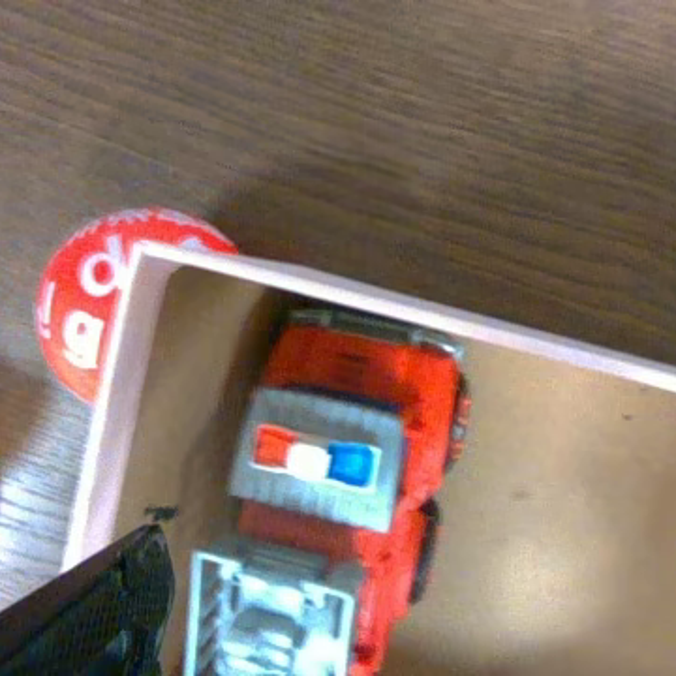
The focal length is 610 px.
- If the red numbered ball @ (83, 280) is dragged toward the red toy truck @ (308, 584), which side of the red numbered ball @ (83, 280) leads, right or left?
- Right.
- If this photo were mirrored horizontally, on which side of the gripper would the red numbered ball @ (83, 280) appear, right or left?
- Right.
